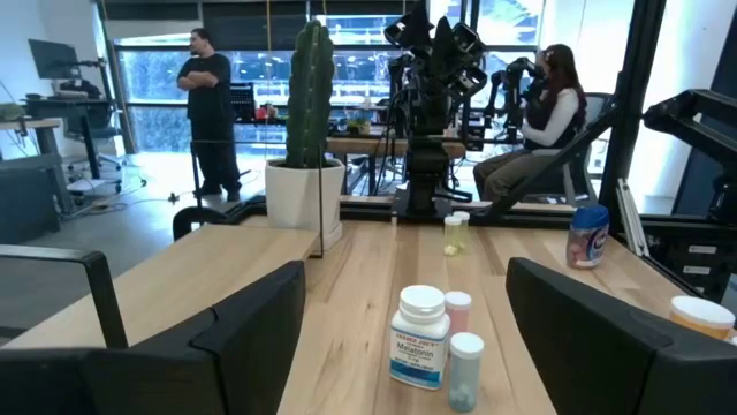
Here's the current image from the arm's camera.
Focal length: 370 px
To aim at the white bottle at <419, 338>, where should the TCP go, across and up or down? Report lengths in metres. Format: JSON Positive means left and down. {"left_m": -0.030, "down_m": 0.153}
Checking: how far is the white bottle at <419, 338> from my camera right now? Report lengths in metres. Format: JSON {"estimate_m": 0.315}
